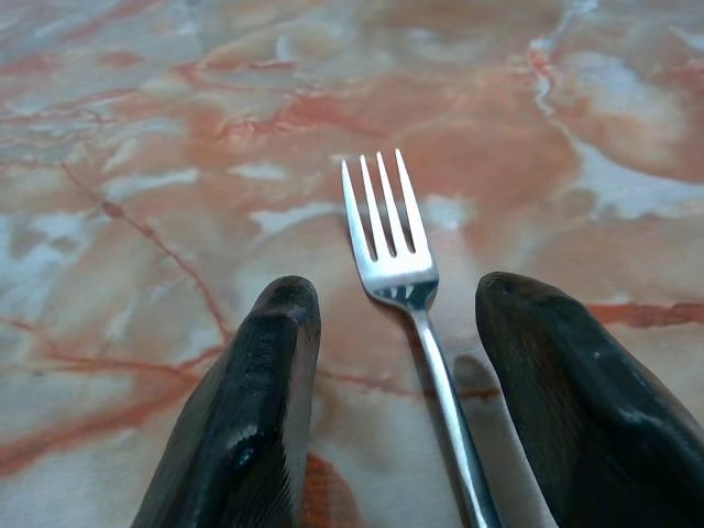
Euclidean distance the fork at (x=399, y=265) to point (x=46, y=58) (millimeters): 258
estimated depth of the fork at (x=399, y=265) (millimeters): 136
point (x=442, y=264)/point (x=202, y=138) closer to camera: point (x=442, y=264)
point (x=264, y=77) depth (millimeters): 227
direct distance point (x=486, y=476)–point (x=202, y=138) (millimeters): 169
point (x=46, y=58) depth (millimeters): 259
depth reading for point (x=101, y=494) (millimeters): 103
